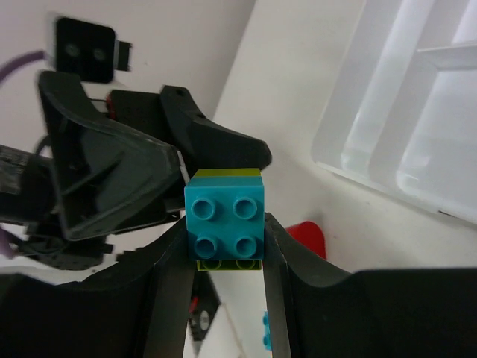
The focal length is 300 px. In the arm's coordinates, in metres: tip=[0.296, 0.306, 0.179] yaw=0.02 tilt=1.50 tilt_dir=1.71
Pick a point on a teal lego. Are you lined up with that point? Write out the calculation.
Teal lego: at (224, 198)
Going straight down, the gripper lands at: (229, 219)
Gap right in the picture ≈ 0.027 m
Gap up in the picture ≈ -0.006 m (measured parallel to the ground, though from here the point appears above the landing spot)
Picture right, in the arm's axes = (cos(yaw), sin(yaw)) = (cos(0.02), sin(0.02)) = (1.000, 0.020)
Picture up, in the arm's axes = (-sin(yaw), cos(yaw)) = (-0.020, 1.000)
Move = gap right × picture right + gap up × picture up = 0.027 × (1.000, 0.020) + (-0.006) × (-0.020, 1.000) = (0.027, -0.005) m
New position = tip + move = (0.296, 0.306) + (0.027, -0.005) = (0.323, 0.301) m
Distance to move = √(0.027² + (-0.005)²) = 0.027 m
Lined up (within 0.02 m)? 0.027 ≥ 0.02, so no
